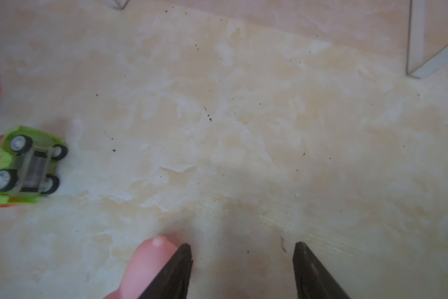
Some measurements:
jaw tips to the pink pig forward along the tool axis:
0.8 centimetres
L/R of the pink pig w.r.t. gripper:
left
